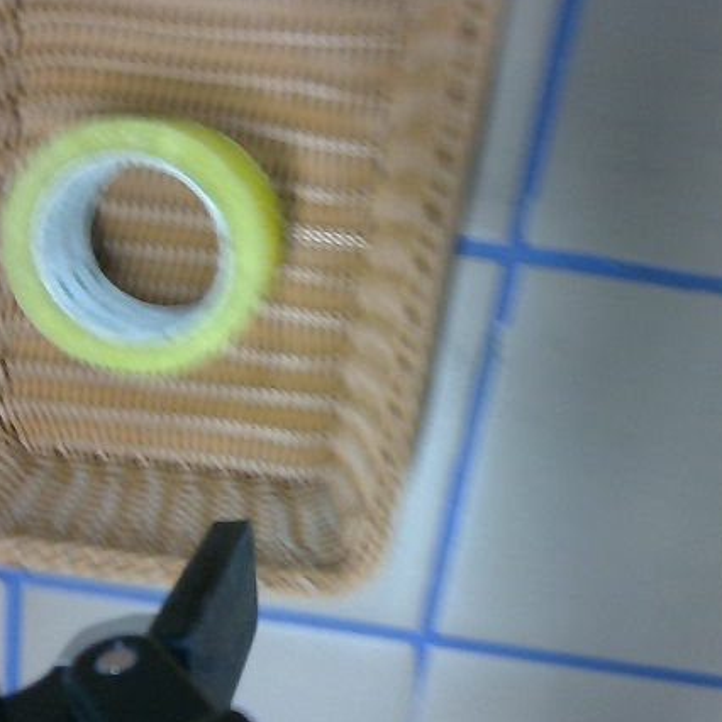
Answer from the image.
The tape at (117, 331) width in cm? Number only.
12.2
What's the z-distance of the tape at (117, 331) from the camera in cm? Number only.
36.7
